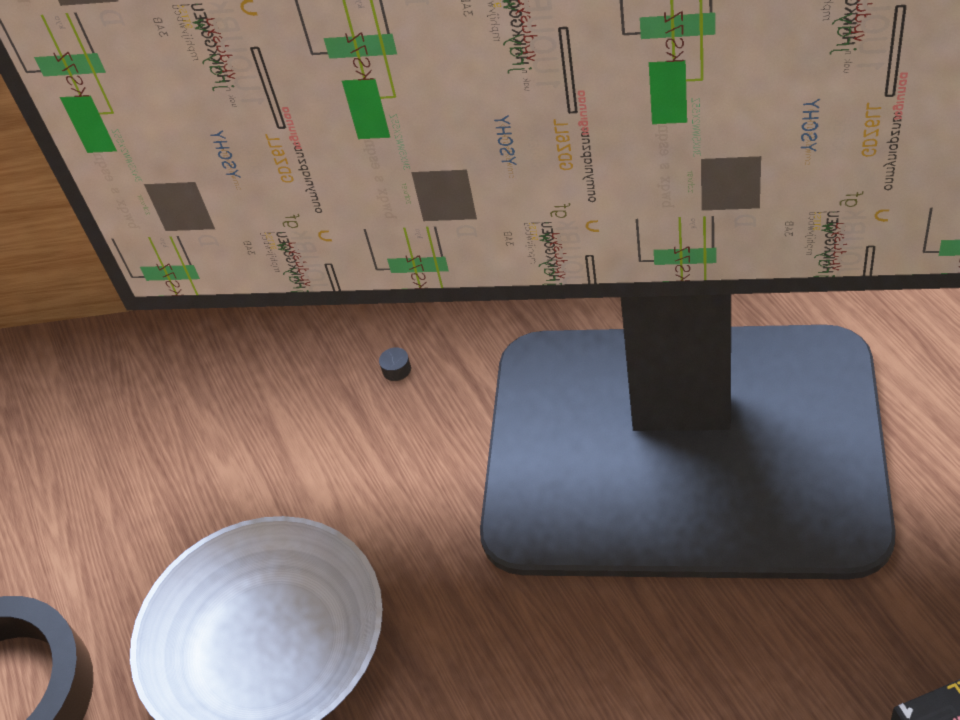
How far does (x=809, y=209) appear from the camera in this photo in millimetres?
562

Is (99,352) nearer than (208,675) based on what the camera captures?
No

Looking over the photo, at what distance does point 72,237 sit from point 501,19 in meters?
0.409

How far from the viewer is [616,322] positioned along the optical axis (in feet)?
2.578

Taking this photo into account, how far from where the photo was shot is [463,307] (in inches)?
32.02

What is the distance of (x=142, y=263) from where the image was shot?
2.080 ft

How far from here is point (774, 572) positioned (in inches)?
25.54

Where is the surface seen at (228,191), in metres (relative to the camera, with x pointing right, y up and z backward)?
(-0.118, 0.079, -0.589)

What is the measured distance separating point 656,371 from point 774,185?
0.152m

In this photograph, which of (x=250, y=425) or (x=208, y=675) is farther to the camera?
(x=250, y=425)

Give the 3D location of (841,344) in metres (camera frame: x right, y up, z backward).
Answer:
(0.212, 0.009, -0.736)

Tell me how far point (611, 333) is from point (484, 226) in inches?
7.84

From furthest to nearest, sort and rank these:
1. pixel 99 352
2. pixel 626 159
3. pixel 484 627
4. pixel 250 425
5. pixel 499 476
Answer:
pixel 99 352, pixel 250 425, pixel 499 476, pixel 484 627, pixel 626 159

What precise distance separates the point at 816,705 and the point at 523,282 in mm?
250

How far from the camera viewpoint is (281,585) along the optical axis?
69.2 centimetres

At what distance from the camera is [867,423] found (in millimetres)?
697

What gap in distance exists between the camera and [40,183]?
76.9cm
